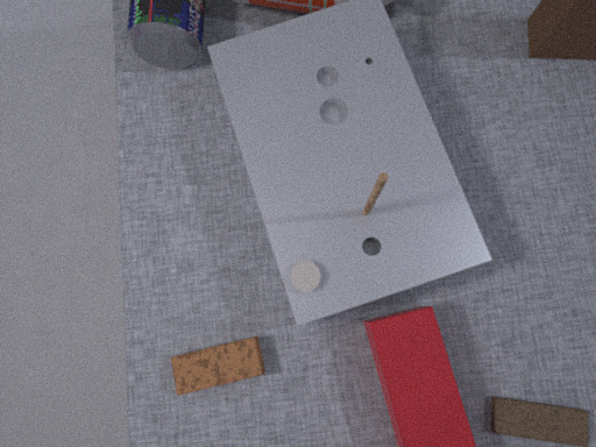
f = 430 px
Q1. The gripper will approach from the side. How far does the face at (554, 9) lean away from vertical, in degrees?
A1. 0 deg

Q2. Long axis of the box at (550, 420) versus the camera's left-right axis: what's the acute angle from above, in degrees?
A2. 8 deg

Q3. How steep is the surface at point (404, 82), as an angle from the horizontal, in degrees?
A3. 0 deg

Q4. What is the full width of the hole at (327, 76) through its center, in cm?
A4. 1.4 cm

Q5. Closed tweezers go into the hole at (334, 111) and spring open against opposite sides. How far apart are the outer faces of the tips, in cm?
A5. 1.8 cm

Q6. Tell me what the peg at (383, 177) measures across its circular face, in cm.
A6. 0.4 cm

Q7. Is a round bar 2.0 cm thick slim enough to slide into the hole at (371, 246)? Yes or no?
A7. no

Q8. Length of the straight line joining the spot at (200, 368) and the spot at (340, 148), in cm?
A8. 16.7 cm

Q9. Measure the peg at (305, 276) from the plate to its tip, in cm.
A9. 0.6 cm

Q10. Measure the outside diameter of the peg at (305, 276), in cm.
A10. 1.7 cm

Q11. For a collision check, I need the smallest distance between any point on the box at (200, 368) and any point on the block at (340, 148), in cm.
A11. 3.1 cm

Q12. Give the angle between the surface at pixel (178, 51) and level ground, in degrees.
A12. 90 deg

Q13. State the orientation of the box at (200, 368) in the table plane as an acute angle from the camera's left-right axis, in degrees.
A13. 14 deg

